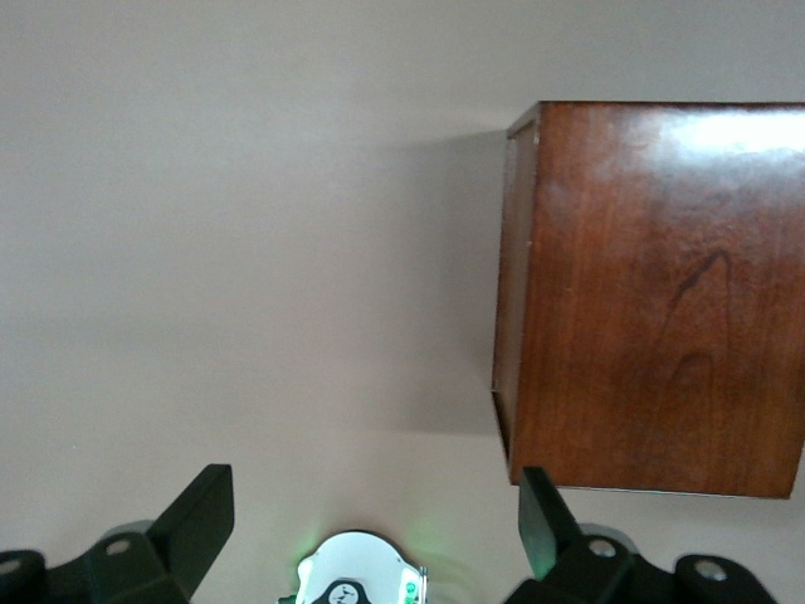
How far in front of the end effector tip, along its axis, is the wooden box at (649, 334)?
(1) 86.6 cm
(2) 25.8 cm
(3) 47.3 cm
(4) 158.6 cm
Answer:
2
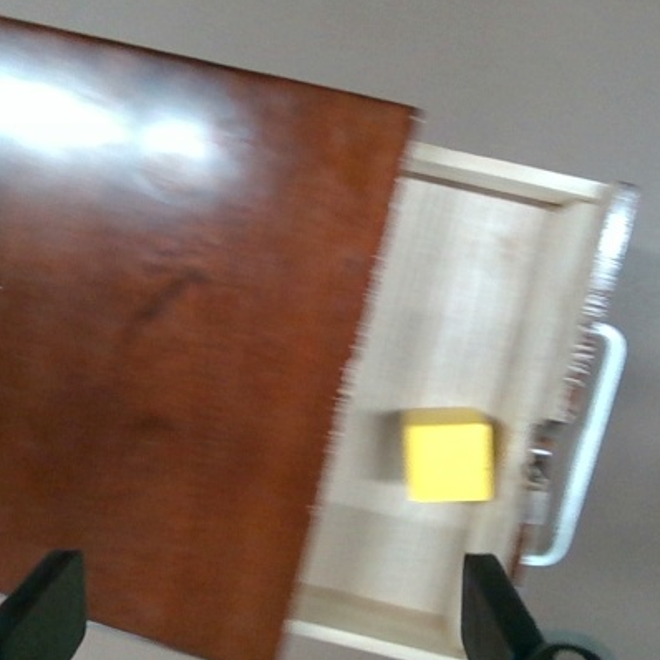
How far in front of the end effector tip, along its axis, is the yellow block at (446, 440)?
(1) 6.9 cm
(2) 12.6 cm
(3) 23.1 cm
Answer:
3
